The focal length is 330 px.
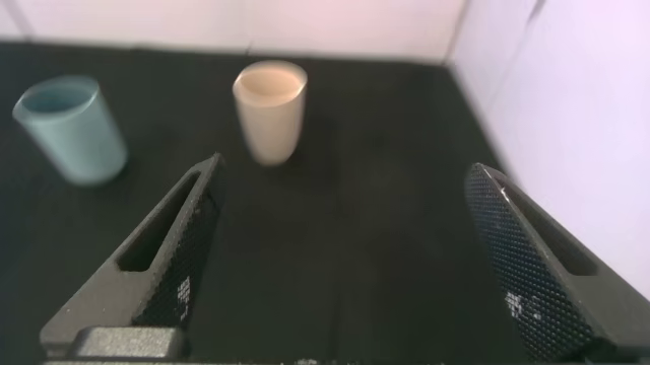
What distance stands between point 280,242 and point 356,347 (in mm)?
131

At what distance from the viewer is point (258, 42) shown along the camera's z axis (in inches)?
24.61

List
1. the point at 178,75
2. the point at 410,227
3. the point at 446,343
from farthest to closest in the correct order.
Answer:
1. the point at 178,75
2. the point at 410,227
3. the point at 446,343

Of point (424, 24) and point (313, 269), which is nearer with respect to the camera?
point (313, 269)

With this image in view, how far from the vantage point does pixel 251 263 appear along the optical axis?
34.3 centimetres

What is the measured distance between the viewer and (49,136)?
32.1 centimetres

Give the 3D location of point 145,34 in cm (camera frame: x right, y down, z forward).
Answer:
(-33.1, -28.3, 61.1)

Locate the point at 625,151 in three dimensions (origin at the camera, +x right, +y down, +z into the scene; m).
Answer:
(0.283, -0.032, 0.305)

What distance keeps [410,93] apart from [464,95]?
0.098 meters

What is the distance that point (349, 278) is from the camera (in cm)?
34.0

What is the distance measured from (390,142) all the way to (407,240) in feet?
0.553

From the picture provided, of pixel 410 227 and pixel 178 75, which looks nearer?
pixel 410 227

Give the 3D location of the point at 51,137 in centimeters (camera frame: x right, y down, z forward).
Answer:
(-26.8, -4.8, 32.2)

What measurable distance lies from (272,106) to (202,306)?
0.700 feet

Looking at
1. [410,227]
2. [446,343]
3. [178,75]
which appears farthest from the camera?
[178,75]

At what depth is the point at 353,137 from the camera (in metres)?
0.487

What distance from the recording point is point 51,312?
296 mm

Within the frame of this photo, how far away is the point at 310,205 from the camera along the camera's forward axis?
39.8cm

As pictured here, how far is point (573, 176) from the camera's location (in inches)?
14.19

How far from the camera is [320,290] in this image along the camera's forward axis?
12.96 inches

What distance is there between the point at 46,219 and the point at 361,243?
13.72 inches

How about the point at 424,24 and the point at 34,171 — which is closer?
the point at 34,171

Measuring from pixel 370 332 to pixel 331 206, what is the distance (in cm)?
14.9
